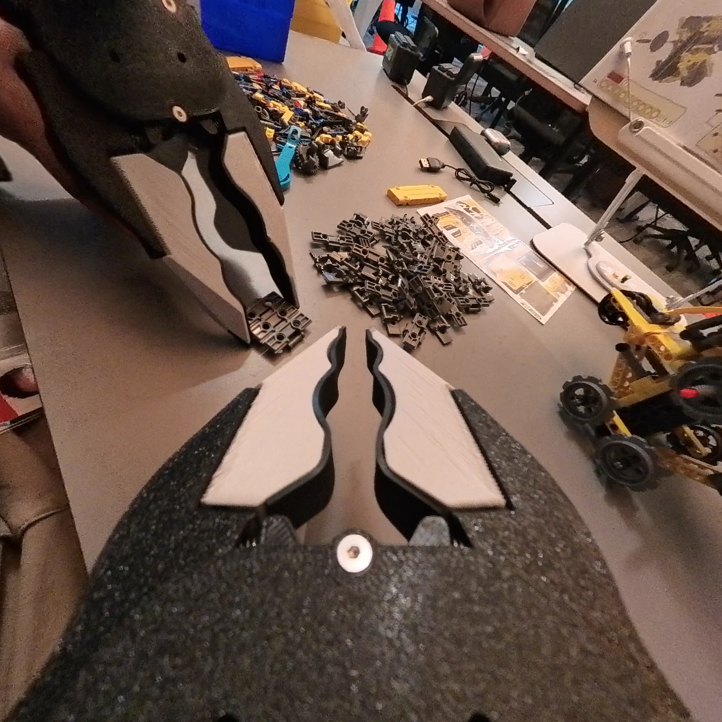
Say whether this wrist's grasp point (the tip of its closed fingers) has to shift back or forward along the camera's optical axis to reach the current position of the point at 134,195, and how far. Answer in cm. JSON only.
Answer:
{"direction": "back", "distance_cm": 2.1}

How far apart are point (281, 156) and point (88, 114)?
21.7 cm

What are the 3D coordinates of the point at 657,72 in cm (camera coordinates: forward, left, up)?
(29.5, -28.9, 28.1)

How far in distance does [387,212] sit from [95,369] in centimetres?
29.7

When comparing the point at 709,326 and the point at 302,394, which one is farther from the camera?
the point at 709,326

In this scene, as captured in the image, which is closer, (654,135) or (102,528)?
(102,528)

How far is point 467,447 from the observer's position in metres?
0.076

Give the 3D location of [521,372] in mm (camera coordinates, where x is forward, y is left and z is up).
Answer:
(265, -141, -10)

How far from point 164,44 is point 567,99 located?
6.001 ft

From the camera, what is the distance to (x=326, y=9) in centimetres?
62.3

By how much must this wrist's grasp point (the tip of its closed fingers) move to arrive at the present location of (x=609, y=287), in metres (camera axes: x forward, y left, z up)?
(0.244, -0.325, 0.081)

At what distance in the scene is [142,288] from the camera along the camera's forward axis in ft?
0.622

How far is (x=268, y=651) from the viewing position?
4.1 centimetres

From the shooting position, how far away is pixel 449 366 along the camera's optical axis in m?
0.241

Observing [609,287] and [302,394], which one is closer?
[302,394]

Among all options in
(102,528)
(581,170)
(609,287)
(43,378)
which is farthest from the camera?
(581,170)

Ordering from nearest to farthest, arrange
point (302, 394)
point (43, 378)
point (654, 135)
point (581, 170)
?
point (302, 394)
point (43, 378)
point (654, 135)
point (581, 170)

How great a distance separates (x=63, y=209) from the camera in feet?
0.658

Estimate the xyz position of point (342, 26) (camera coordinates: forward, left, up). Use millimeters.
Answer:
(618, 38, 681)

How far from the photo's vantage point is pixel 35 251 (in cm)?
17.9

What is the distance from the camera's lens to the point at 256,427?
3.22 inches

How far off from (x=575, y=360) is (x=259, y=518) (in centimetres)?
33.7

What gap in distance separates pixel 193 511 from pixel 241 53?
1.994 feet

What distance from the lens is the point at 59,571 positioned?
6.75 inches

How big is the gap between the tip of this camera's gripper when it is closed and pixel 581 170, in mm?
2150

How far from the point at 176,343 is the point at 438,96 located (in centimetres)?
69.5

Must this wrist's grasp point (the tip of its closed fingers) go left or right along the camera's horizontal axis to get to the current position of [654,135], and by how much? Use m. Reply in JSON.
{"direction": "right", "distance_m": 0.278}
